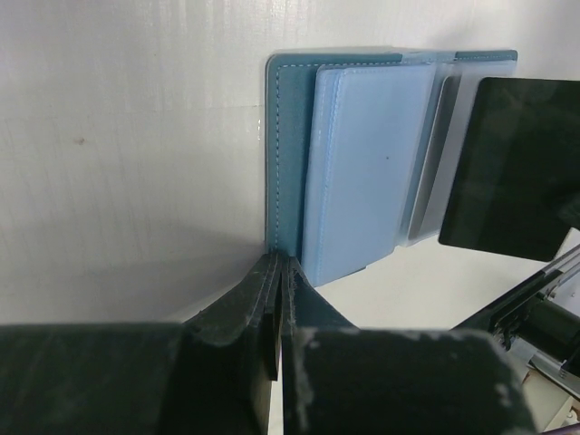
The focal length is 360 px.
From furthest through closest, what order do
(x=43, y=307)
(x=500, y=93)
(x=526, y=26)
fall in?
(x=526, y=26), (x=500, y=93), (x=43, y=307)

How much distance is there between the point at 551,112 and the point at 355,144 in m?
0.088

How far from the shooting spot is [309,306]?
0.288ft

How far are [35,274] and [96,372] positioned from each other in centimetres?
8.8

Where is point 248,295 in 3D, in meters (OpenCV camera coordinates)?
(-0.012, 0.020, 0.095)

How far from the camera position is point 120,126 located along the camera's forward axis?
9.6 centimetres

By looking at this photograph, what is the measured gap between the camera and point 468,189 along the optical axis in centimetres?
17.8

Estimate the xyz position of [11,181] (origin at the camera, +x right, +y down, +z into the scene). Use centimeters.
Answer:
(-7.0, -1.0, 8.7)

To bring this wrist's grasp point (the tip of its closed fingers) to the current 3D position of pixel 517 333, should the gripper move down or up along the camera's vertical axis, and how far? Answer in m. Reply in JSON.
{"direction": "down", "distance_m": 0.134}

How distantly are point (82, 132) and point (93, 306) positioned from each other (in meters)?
0.057

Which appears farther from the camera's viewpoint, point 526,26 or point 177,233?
point 526,26

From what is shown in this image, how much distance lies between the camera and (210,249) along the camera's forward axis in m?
0.131

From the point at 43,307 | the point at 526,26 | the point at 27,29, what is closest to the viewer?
the point at 27,29

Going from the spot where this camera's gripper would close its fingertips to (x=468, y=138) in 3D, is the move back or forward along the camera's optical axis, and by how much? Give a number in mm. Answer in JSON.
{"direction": "forward", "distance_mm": 21}

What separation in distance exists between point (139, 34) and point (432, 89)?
119 mm

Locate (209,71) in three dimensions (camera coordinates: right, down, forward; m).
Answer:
(-0.025, -0.044, 0.104)

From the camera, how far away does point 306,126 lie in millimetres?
127

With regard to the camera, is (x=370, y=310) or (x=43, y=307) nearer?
(x=43, y=307)

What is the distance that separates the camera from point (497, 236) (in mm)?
178

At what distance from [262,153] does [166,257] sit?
49 millimetres

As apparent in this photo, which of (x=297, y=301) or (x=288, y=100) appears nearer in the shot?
(x=297, y=301)

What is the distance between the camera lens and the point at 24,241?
9.4 centimetres

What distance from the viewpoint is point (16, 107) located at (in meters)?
0.082

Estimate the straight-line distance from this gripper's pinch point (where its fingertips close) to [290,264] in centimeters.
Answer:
2.4

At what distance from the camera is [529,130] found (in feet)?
0.509

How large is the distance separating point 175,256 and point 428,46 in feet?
0.445

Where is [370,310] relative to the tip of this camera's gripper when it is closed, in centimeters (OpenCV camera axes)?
(5.3, 4.1, 7.7)
